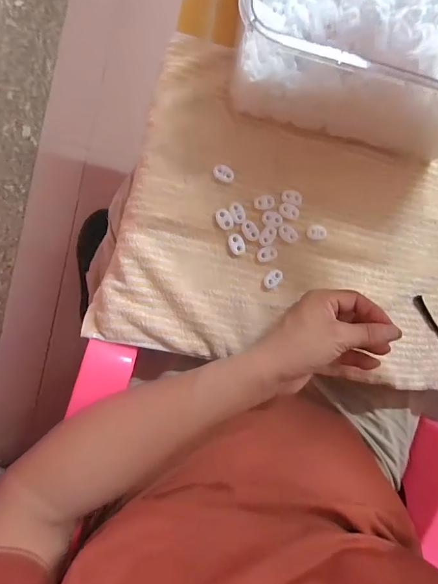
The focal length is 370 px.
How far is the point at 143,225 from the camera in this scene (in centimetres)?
36.4

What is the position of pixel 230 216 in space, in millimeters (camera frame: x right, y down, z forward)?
(12, -77, 375)

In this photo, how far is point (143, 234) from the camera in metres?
0.362

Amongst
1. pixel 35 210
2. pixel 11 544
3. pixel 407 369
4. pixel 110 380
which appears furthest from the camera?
pixel 35 210

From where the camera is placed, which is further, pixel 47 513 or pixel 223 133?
pixel 223 133

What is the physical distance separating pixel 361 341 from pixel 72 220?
698mm

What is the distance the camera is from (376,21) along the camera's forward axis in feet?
1.030

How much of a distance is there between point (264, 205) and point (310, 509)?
0.282m

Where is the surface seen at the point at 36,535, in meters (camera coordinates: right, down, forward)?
(-0.129, 0.172, 0.259)

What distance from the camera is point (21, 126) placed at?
31.44 inches

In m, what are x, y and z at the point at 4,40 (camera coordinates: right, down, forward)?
(-0.464, -0.543, 0.798)

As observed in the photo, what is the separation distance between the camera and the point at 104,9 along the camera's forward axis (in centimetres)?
80.6

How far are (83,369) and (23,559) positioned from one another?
147 millimetres

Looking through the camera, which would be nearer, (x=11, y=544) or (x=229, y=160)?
(x=11, y=544)

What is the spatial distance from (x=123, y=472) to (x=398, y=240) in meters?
0.383

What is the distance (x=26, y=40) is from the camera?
0.809m

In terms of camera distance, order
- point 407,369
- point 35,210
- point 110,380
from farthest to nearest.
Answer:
1. point 35,210
2. point 407,369
3. point 110,380

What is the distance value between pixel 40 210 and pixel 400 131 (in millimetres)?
717

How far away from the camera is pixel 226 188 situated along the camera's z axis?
1.252 feet

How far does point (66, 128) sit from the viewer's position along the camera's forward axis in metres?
0.815

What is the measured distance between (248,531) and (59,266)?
0.696m

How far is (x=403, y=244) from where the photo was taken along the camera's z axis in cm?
43.7
